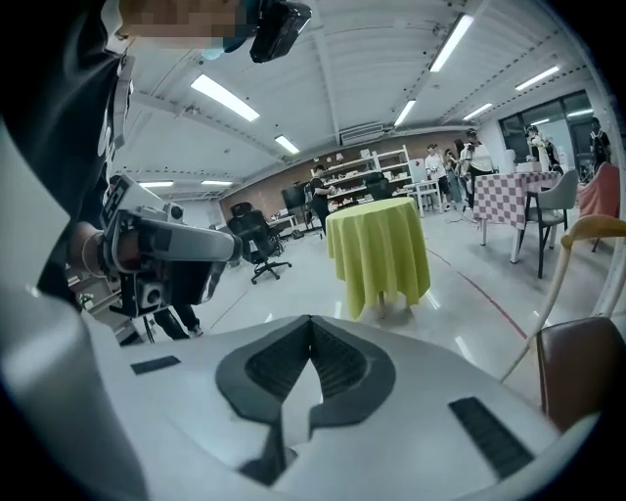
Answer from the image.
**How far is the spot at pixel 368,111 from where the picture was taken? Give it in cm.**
271.8 centimeters.

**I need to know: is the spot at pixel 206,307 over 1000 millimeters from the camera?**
Yes.

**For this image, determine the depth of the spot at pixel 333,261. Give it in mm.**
2077 millimeters.

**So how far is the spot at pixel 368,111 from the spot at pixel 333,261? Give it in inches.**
145.2 inches.

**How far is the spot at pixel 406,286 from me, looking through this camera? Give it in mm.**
758 millimeters.

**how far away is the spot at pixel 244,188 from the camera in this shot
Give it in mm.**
5143 millimeters.

